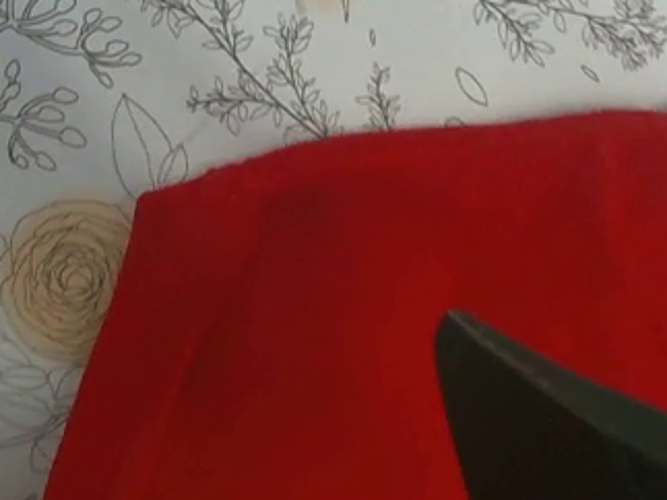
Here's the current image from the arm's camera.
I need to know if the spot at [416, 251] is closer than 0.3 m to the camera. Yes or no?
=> yes
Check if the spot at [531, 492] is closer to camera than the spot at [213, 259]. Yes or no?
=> yes
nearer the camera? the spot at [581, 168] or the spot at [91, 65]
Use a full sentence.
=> In this photo, of the spot at [581, 168] and the spot at [91, 65], the one closer to the camera is the spot at [91, 65].
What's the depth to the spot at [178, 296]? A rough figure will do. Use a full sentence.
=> The spot at [178, 296] appears at a camera distance of 0.19 m.
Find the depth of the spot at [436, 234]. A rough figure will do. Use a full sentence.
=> The spot at [436, 234] appears at a camera distance of 0.20 m.
